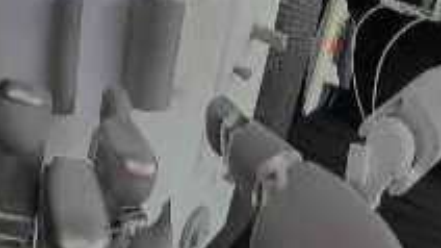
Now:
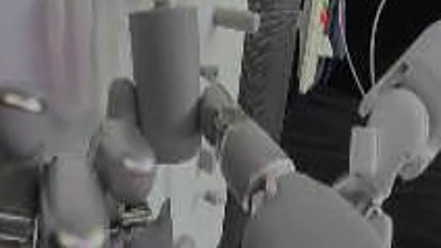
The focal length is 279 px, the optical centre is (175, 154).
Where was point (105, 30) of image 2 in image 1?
[183, 24]
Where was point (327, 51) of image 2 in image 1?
[334, 79]
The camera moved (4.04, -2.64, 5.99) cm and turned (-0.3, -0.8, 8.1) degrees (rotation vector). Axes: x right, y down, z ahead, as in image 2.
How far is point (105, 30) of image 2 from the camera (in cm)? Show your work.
Same point in image 1: (183, 24)
Lens distortion: too large to triangulate
Depth ≈ 15.8 cm
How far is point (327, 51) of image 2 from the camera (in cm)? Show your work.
Same point in image 1: (334, 79)
Lens distortion: too large to triangulate
Depth ≈ 145.0 cm
